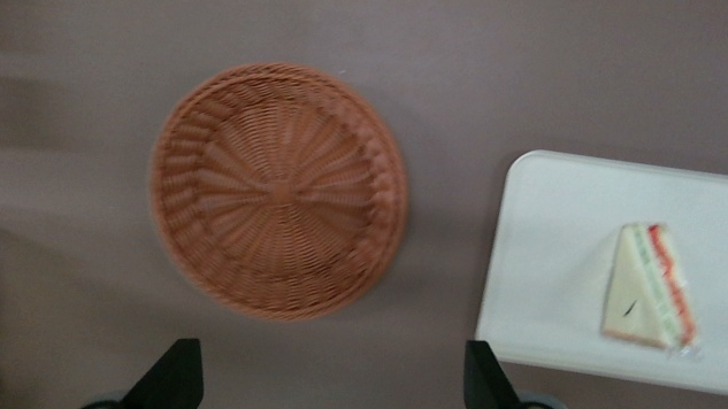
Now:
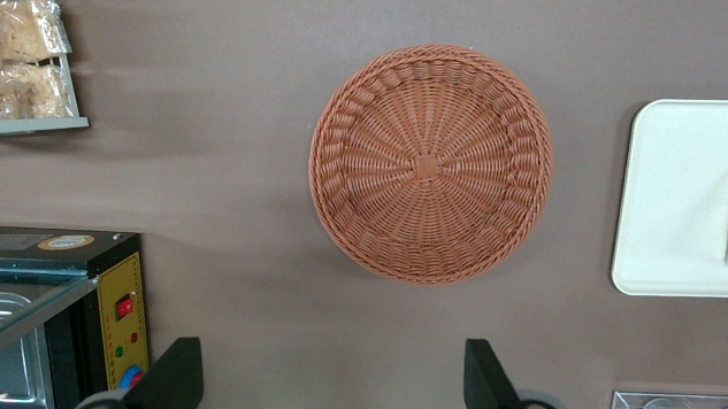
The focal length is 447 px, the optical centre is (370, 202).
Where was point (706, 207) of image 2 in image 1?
[583, 272]
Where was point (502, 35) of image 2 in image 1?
[374, 62]
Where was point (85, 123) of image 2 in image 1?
out of view
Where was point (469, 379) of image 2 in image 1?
on the gripper
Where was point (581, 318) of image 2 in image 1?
[443, 376]
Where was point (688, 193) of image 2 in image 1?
[564, 255]
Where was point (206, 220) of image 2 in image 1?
[55, 219]
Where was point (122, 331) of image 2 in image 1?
out of view
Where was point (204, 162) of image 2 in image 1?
[57, 158]
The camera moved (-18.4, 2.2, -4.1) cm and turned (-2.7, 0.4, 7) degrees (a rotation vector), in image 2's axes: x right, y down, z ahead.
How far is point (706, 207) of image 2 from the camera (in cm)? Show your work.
Match in image 1: (583, 272)
Lens distortion: small
Without the rotation = (583, 272) rotated by (2.7, -0.4, -7) degrees = (584, 224)
Shift in x = 584 − 706 = -122 px
Pixels from centre = 584 − 370 = 214 px
Depth = (focal length × move right − pixels from centre × move ahead) / shift = (447 × (-18.4) − 214 × (-4.1)) / (-122) = (-8224.8 − (-877.4)) / (-122) = -7347.4 / (-122) = 60.2 cm
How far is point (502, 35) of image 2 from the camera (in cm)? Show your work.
Match in image 1: (374, 62)
Lens distortion: small
Without the rotation = (374, 62) rotated by (2.7, -0.4, -7) degrees = (352, 39)
Shift in x = 352 − 502 = -150 px
Pixels from centre = 352 − 370 = -18 px
Depth = (focal length × move right − pixels from centre × move ahead) / shift = (447 × (-18.4) − (-18) × (-4.1)) / (-150) = (-8224.8 − 73.8) / (-150) = -8298.6 / (-150) = 55.3 cm
